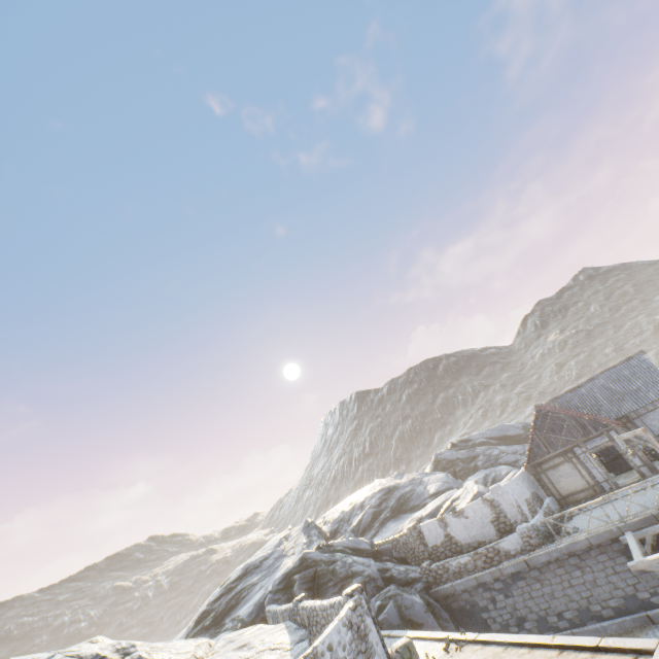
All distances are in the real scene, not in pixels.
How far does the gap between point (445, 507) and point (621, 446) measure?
12384 millimetres

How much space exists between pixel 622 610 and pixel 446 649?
348 inches

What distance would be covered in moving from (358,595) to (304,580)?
34.1ft

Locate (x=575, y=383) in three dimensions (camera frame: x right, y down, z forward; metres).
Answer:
(55.20, 12.15, 74.06)

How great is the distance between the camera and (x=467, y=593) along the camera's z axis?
709 inches

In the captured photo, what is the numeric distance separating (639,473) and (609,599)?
26.3ft

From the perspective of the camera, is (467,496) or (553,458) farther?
(467,496)

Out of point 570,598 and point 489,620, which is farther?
point 489,620

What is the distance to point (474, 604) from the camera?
17688 millimetres

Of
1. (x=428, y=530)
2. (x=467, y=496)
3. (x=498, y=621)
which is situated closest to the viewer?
(x=498, y=621)

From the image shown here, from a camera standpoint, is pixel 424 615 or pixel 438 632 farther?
pixel 424 615

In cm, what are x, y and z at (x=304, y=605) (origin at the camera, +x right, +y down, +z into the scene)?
(-115, 1265, 1508)

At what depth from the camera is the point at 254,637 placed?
1591 centimetres

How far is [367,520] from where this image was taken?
29.9m

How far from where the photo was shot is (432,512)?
26.7m

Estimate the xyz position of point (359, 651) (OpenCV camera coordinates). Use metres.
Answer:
(0.93, 9.80, 10.04)

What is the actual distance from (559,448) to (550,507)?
3.63m

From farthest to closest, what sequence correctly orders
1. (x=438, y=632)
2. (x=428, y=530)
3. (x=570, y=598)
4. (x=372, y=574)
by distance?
(x=428, y=530)
(x=372, y=574)
(x=570, y=598)
(x=438, y=632)

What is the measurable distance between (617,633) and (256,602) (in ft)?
62.7

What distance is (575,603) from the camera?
15.2m

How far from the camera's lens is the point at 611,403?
24250 millimetres

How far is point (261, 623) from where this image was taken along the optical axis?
2039cm

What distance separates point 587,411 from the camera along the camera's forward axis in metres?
25.2
